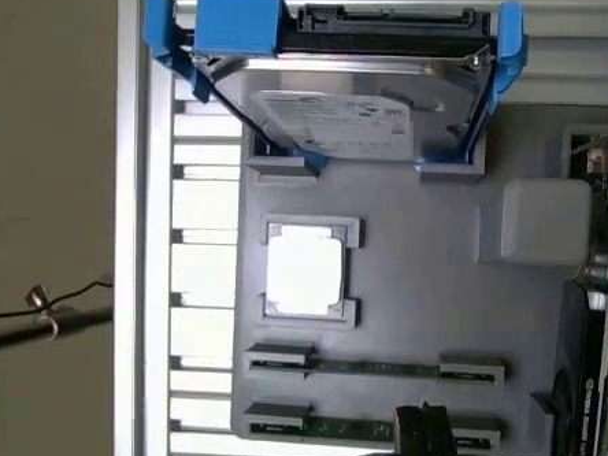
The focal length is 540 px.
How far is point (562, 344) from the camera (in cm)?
27.8
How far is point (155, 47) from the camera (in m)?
0.164
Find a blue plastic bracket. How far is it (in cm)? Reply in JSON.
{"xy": [238, 22], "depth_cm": 16.4}
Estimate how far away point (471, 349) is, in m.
0.316
